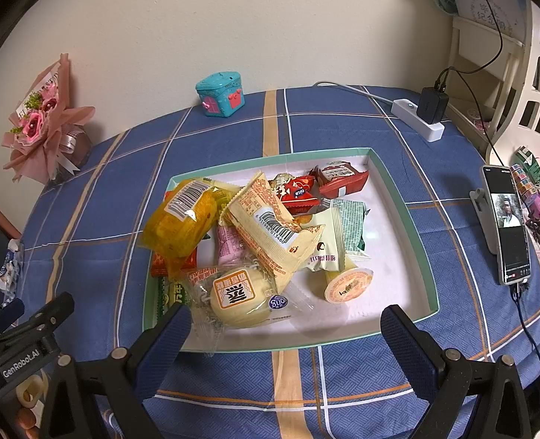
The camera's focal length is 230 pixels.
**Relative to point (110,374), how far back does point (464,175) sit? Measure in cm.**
23.2

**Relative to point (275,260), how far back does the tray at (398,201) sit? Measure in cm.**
6.3

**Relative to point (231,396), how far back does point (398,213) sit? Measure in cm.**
7.5

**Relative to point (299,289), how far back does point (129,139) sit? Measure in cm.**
27.2

